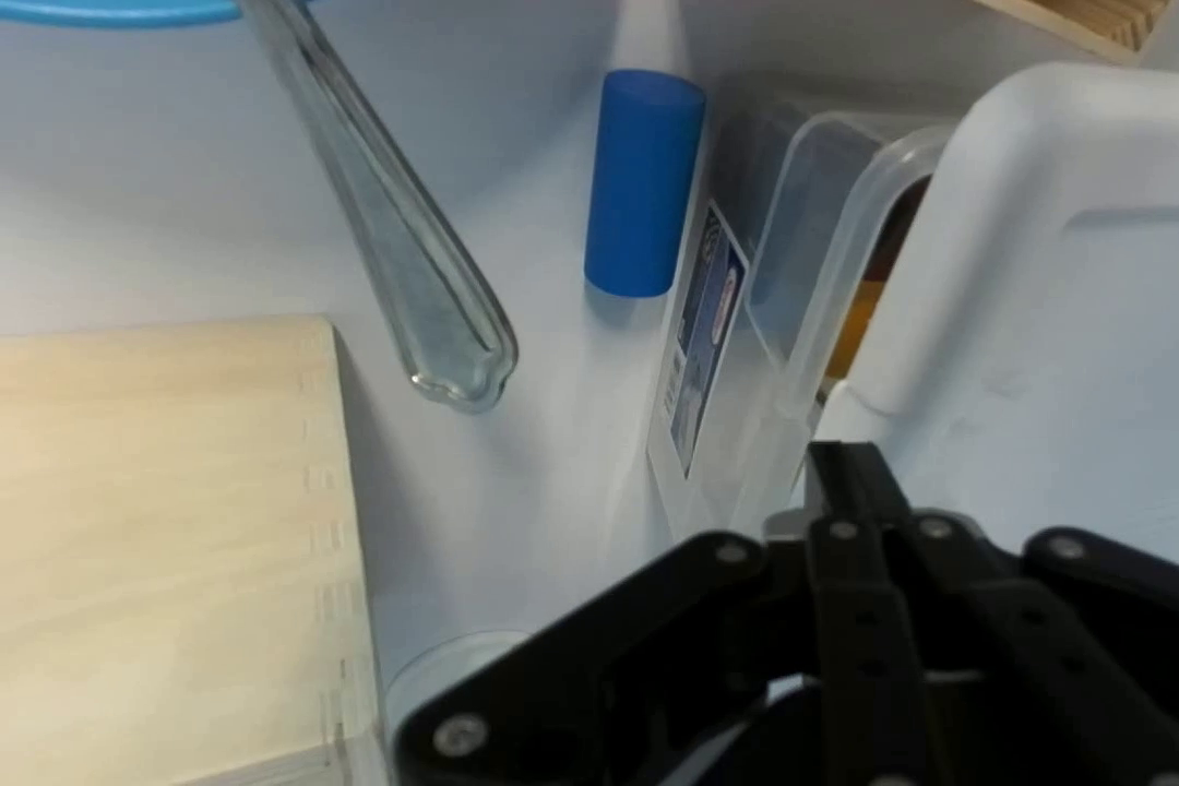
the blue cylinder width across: 0.03 metres
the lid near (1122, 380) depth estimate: 0.22 metres
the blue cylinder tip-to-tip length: 0.07 metres
